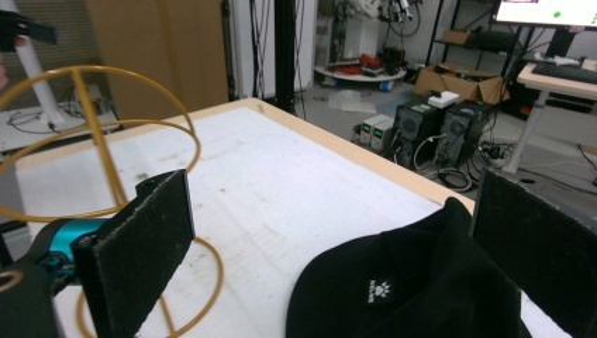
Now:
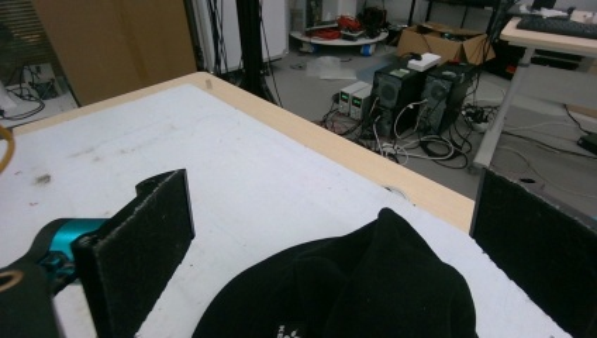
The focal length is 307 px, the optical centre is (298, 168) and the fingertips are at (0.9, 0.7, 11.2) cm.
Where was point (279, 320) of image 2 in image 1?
[369, 276]
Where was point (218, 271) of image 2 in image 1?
[300, 252]
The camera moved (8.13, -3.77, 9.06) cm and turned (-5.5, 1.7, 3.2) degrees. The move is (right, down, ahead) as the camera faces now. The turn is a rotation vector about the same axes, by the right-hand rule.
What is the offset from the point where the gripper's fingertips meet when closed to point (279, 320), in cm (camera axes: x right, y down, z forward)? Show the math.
Same point in image 1: (369, 276)
Lens distortion: small
Corrected for the turn = (369, 276) rotated by (5.5, -1.7, -3.2) degrees = (363, 240)
Disparity in x = 363 - 279 = 84 px
Pixels from centre = 363 - 298 = 65 px
Depth = (focal length * move right - pixels from centre * move ahead) / disparity = (307 * 8.13 - 65 * 9.06) / 84 = (2495.91 - 588.9) / 84 = 1907.01 / 84 = 22.7 cm
Right of the camera = (x - centre x) * depth / focal length = (279 - 298) * 22.7 / 307 = -1.4 cm
Down from the camera = (y - centre y) * depth / focal length = (320 - 168) * 22.7 / 307 = 11.2 cm
Offset = (right, down, depth) - fingertips = (-1.4, 11.2, 22.7) - (0.9, 0.7, 11.2) = (-2.3, 10.5, 11.5) cm
Would closing now pinch that exact spot? no
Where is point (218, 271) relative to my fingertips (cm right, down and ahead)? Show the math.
Same point in image 1: (300, 252)
Lens distortion: small
Corrected for the turn = (300, 252) rotated by (5.5, -1.7, -3.2) degrees = (295, 221)
Disparity in x = 295 - 218 = 77 px
Pixels from centre = 295 - 298 = -3 px
Depth = (focal length * move right - pixels from centre * move ahead) / disparity = (307 * 8.13 - (-3) * 9.06) / 77 = (2495.91 - (-27.18)) / 77 = 2523.09 / 77 = 32.8 cm
Right of the camera = (x - centre x) * depth / focal length = (218 - 298) * 32.8 / 307 = -8.5 cm
Down from the camera = (y - centre y) * depth / focal length = (271 - 168) * 32.8 / 307 = 11.0 cm
Offset = (right, down, depth) - fingertips = (-8.5, 11.0, 32.8) - (0.9, 0.7, 11.2) = (-9.4, 10.3, 21.6) cm
Would closing now pinch that exact spot? no
